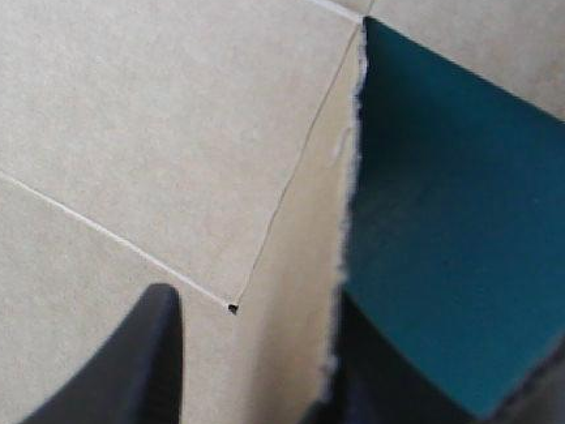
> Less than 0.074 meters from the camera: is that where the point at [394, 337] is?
No.
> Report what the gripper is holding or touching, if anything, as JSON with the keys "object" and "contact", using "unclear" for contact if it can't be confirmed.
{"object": "beige sheet-like piece with a thin edge, between the fingers", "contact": "unclear"}
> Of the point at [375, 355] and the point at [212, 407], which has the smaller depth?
The point at [375, 355].
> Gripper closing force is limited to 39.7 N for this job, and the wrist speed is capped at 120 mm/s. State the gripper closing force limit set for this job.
The gripper closing force is limited to 39.7 N.
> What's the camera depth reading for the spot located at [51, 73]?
0.184 meters.
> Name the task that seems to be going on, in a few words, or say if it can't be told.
Unclear, possibly handling a thin panel
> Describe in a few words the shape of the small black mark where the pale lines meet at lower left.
Small irregular spot
